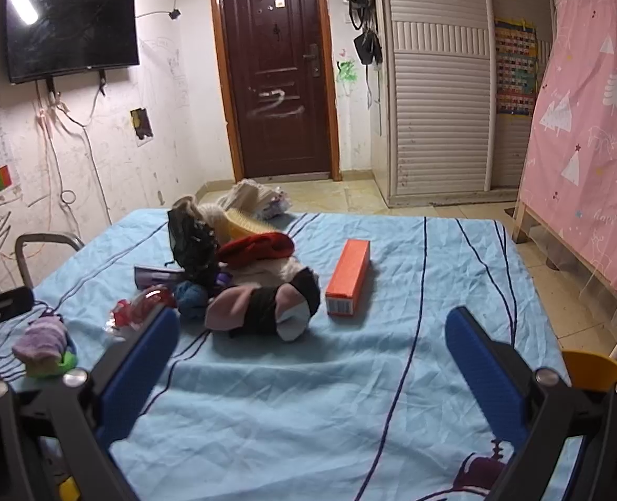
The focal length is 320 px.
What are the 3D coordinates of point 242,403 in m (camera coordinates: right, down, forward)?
(-0.045, 0.105, 0.200)

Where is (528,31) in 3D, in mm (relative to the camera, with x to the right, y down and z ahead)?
(1528, -1467, 1441)

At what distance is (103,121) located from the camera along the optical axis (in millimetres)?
1282

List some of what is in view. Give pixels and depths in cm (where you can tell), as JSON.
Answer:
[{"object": "black bag", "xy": [193, 243], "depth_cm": 28.0}, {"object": "orange box", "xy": [348, 283], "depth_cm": 27.2}, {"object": "yellow seat", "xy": [595, 364]}]

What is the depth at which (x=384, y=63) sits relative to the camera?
1.651 meters

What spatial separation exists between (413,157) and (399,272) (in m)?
1.854

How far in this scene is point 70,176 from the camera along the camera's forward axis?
1.077m

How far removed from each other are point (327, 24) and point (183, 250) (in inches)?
95.63

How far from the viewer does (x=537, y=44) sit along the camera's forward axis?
4.851 feet

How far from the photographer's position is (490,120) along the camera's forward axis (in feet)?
5.825

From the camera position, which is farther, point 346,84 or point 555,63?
point 346,84

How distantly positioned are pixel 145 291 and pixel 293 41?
8.216 ft

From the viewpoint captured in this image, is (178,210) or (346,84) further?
(346,84)

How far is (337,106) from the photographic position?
237.1 cm

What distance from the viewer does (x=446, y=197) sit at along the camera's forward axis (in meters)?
2.079

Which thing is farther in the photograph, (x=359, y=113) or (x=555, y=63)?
(x=359, y=113)

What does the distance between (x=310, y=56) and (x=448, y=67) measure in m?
1.102

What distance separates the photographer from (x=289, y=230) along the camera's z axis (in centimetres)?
40.6
